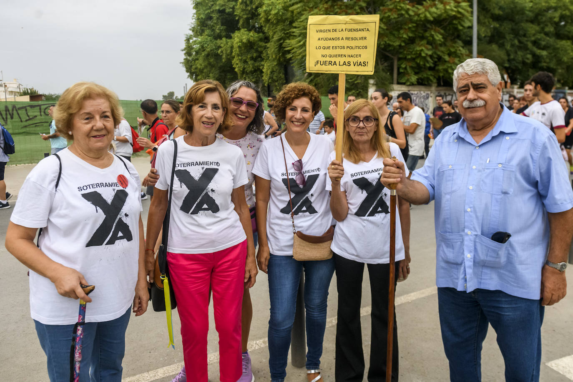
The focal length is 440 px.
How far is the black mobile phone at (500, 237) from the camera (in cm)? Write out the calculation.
Edges: (491, 236), (511, 236)
Actual size parallel to the image plane ≈ 9.9 cm
Size in pixels = 511 - 491 = 20 px
Distance = focal length · actual size / size in pixels = 440 · 9.9 / 20 = 217.8 cm
